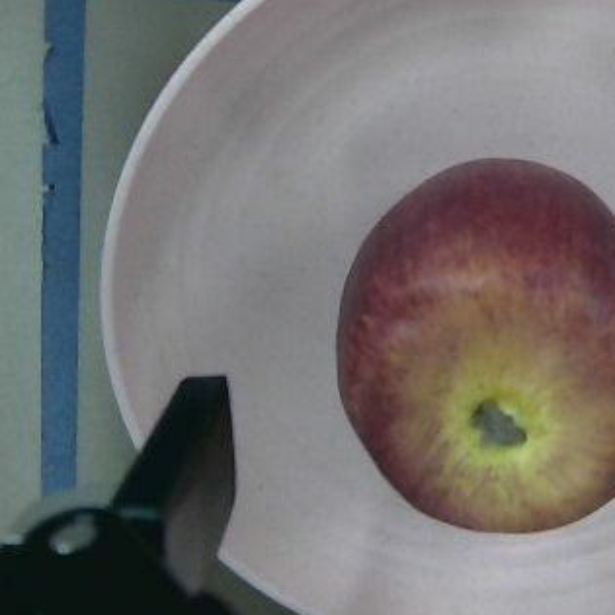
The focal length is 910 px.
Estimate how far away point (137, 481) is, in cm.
11.3
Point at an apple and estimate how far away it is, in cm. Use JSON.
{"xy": [506, 360], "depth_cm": 17.4}
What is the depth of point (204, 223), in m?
0.228
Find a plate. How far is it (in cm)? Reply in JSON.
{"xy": [592, 41], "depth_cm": 22.1}
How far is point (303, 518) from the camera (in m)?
0.248
